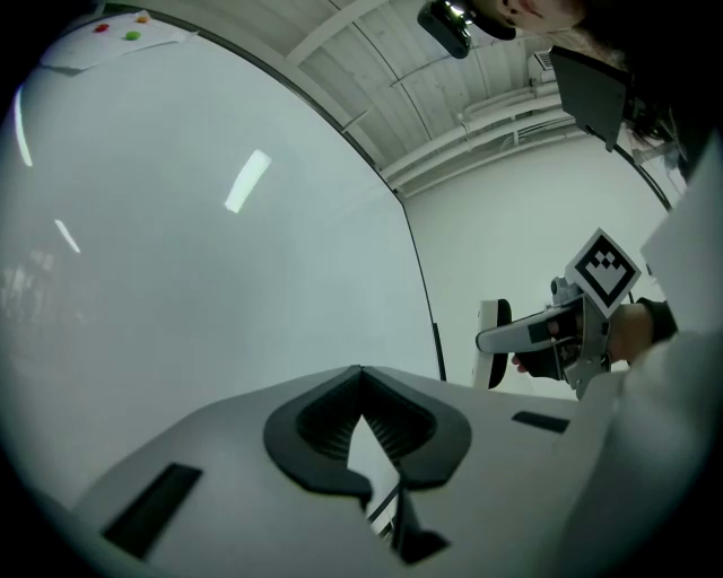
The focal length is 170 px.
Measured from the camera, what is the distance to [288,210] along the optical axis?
20.4 cm

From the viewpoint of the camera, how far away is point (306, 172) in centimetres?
25.7

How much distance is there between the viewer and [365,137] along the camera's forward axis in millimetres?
1234

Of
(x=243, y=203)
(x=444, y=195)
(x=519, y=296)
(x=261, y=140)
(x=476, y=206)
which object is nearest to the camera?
(x=243, y=203)

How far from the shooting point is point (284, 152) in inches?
8.68

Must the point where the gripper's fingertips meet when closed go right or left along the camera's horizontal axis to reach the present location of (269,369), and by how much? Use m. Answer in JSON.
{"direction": "left", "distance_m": 0.091}

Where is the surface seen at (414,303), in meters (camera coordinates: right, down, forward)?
(0.158, 0.050, 0.499)

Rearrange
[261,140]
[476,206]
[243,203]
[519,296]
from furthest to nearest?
[476,206] > [519,296] > [261,140] > [243,203]

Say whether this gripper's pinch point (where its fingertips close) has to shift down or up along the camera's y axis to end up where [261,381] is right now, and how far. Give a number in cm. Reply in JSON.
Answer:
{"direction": "down", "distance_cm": 2.9}

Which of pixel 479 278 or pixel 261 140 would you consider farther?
pixel 479 278

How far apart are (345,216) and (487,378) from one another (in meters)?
0.344

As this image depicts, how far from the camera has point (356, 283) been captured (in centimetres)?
28.5

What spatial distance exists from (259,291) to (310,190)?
0.632 ft

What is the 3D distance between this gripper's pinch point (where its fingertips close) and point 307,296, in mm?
120

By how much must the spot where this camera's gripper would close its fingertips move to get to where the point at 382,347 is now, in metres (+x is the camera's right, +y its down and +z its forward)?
(0.030, 0.056, 0.185)

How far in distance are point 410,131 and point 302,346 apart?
6.909 ft

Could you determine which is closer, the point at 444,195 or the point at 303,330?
the point at 303,330

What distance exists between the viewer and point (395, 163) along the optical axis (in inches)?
53.05

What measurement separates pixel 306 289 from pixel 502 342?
8.79 inches

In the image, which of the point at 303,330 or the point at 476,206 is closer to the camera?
the point at 303,330

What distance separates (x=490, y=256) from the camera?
4.003 ft

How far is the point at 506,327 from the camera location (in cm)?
13.8

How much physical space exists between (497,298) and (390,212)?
1179 mm

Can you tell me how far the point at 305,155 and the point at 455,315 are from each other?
1.473 m

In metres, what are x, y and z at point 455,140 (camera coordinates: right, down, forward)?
(0.937, -1.454, 1.253)

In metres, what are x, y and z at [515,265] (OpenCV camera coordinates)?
(1.230, -0.165, 1.083)

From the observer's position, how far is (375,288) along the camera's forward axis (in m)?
0.333
